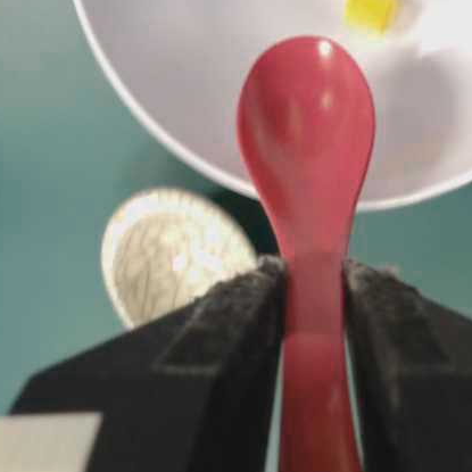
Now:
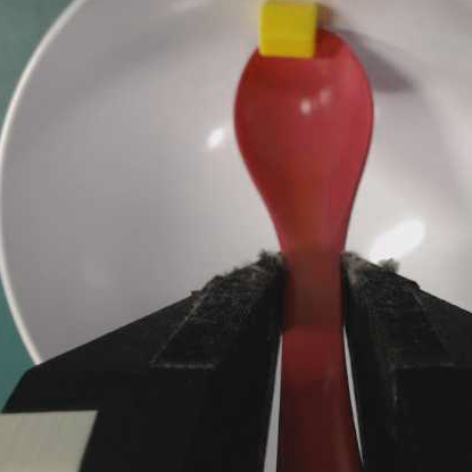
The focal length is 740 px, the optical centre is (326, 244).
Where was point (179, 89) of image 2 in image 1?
out of view
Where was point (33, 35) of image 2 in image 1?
out of view
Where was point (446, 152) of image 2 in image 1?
out of view
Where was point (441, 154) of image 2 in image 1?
out of view
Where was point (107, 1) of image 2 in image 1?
out of view
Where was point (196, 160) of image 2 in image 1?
out of view
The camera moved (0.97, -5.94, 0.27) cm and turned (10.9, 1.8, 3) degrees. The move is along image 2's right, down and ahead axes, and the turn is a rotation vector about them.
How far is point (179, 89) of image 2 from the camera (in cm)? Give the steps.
Match in image 1: out of view, so can't triangulate
Estimated depth: about 21.7 cm
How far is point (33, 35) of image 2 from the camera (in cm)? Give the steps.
Match in image 1: out of view, so can't triangulate
Estimated depth: about 25.1 cm
